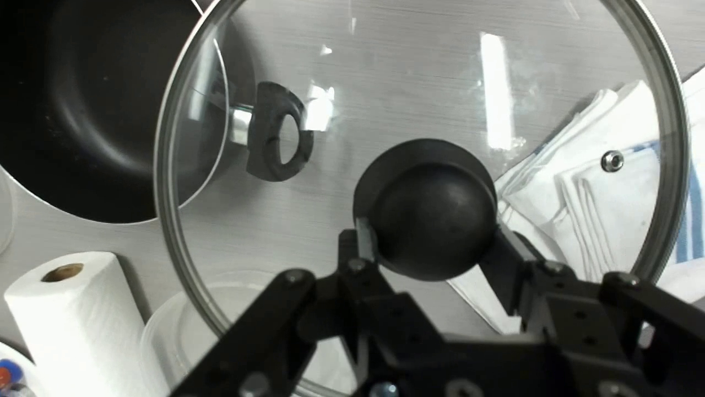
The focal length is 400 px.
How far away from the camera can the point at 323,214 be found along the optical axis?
0.468 m

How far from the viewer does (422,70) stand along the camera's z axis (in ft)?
1.331

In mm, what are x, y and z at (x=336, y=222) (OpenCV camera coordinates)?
(-19, 27, 470)

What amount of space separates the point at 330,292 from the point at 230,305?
441 mm

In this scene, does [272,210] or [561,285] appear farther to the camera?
[272,210]

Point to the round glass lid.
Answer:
(418, 82)

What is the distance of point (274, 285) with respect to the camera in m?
0.113

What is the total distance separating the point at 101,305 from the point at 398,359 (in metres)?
0.496

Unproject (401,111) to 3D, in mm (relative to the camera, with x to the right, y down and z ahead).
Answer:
(51, -92, 421)

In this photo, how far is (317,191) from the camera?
45.8 centimetres

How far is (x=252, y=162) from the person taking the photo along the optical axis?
34.6 centimetres

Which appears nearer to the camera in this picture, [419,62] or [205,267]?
[419,62]

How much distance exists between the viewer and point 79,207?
0.390 meters

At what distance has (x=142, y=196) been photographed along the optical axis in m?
0.430

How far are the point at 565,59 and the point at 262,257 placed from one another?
391mm

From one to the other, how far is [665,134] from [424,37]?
0.258 m

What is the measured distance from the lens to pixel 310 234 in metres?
0.478
